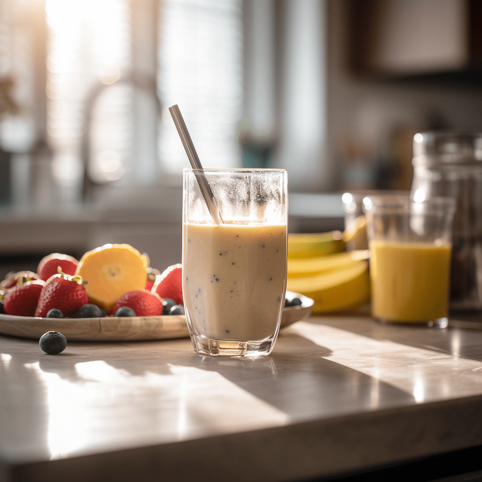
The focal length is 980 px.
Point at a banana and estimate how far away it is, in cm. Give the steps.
Pixel: (335, 287)
Opposite edges: (287, 288), (369, 284)
Apparent span = √((369 - 287)² + (288 - 284)²) = 82 px
True span ≈ 7.7 cm
Distance = focal length × true span / apparent span = 980 × 7.7 / 82 = 92.0 cm
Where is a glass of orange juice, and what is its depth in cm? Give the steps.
Pixel: (409, 258)
Opposite edges: (404, 195), (414, 323)
Apparent span = √((414 - 404)² + (323 - 195)²) = 128 px
True span ≈ 11.3 cm
Distance = focal length × true span / apparent span = 980 × 11.3 / 128 = 86.5 cm
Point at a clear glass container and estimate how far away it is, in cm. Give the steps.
Pixel: (236, 260)
Opposite edges: (231, 356), (238, 169)
Apparent span = √((238 - 231)² + (356 - 169)²) = 187 px
True span ≈ 13.4 cm
Distance = focal length × true span / apparent span = 980 × 13.4 / 187 = 70.2 cm
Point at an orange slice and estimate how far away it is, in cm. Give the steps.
Pixel: (112, 273)
Opposite edges: (84, 286), (146, 259)
Apparent span = √((146 - 84)² + (286 - 259)²) = 68 px
True span ≈ 5.4 cm
Distance = focal length × true span / apparent span = 980 × 5.4 / 68 = 77.8 cm
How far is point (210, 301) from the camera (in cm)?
70.8
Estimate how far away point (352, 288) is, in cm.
91.8
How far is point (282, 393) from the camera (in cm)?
61.6
